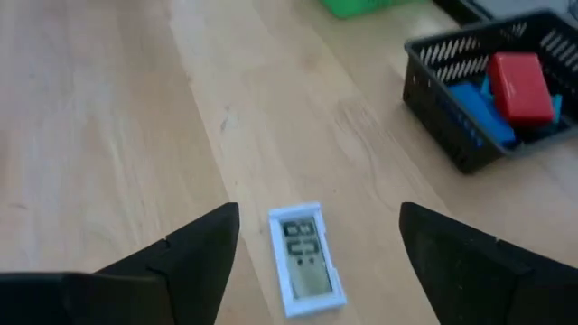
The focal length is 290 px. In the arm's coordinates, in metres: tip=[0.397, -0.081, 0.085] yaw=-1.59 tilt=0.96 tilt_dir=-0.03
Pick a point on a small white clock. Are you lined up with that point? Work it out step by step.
Small white clock: at (305, 260)
Going straight down, the gripper lands at: (306, 268)
Gap right in the picture ≈ 0.000 m
Gap up in the picture ≈ 0.005 m
Picture right, in the arm's axes = (cos(yaw), sin(yaw)) = (cos(-1.59), sin(-1.59)) = (-0.019, -1.000)
Picture up, in the arm's axes = (-sin(yaw), cos(yaw)) = (1.000, -0.019)
Move = gap right × picture right + gap up × picture up = 0.000 × (-0.019, -1.000) + 0.005 × (1.000, -0.019) = (0.005, 0.000) m
Target = tip + move = (0.397, -0.081) + (0.005, 0.000) = (0.402, -0.081) m
Length of the move = √(0.005² + 0.000²) = 0.005 m
Lined up (within 0.02 m)? 0.005 < 0.02, so yes
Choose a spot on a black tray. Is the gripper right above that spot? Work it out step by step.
Black tray: at (452, 62)
Going straight down, the gripper lands at: (306, 268)
Gap right in the picture ≈ 0.130 m
Gap up in the picture ≈ 0.168 m
Picture right, in the arm's axes = (cos(yaw), sin(yaw)) = (cos(-1.59), sin(-1.59)) = (-0.019, -1.000)
Picture up, in the arm's axes = (-sin(yaw), cos(yaw)) = (1.000, -0.019)
Move = gap right × picture right + gap up × picture up = 0.130 × (-0.019, -1.000) + 0.168 × (1.000, -0.019) = (0.166, -0.133) m
Target = tip + move = (0.397, -0.081) + (0.166, -0.133) = (0.563, -0.214) m
Length of the move = √(0.166² + (-0.133)²) = 0.213 m
Lined up (within 0.02 m)? 0.213 ≥ 0.02, so no
